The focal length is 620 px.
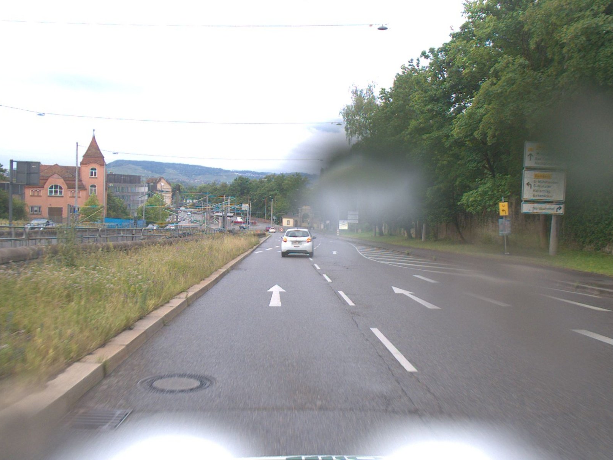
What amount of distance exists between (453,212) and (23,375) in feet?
147

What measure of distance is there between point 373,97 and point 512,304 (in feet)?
189

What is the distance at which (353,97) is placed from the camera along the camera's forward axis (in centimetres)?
7029

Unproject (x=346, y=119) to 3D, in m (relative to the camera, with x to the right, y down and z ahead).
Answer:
(4.39, -11.55, 68.03)

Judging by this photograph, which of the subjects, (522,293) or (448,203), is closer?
(522,293)

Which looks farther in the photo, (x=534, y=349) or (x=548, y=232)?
(x=548, y=232)

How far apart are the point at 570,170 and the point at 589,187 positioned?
6286 mm

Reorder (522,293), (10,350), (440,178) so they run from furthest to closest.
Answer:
(440,178) → (522,293) → (10,350)

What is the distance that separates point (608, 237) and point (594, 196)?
6.85ft

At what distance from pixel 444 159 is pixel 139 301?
117 ft

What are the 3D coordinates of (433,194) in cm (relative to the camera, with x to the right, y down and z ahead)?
(891, -233, 4330)

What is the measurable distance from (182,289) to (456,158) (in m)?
30.9

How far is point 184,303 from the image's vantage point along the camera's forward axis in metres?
11.2

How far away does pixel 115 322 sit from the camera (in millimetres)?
7703

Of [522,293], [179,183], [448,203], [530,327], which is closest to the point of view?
[530,327]

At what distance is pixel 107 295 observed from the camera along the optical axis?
879 cm

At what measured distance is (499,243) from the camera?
3926 centimetres

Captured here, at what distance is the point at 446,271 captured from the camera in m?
22.7

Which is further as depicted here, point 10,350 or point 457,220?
point 457,220

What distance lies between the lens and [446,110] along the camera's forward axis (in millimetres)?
42148

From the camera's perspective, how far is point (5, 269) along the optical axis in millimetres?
10109

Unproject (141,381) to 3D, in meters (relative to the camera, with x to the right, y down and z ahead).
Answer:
(-1.66, 1.45, 6.23)

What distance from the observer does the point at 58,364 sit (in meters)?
5.80
